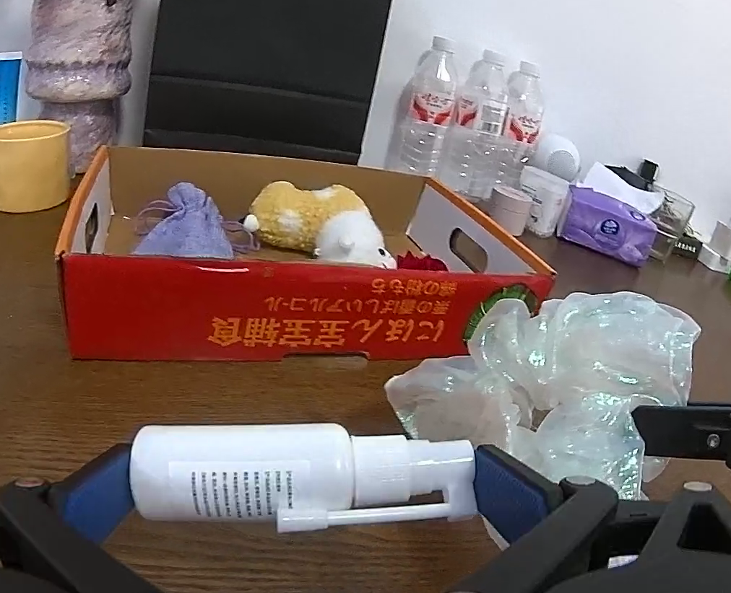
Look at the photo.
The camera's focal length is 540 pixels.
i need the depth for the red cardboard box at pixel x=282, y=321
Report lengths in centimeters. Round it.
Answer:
32 cm
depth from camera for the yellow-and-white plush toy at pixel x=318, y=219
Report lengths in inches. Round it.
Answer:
18 in
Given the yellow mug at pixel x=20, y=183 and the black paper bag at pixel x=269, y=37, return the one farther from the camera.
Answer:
The black paper bag
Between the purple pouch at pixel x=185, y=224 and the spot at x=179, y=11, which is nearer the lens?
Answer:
The purple pouch at pixel x=185, y=224
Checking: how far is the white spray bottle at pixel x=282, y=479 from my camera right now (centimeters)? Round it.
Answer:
13 cm
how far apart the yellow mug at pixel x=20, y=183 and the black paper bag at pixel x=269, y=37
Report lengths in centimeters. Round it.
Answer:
30 cm
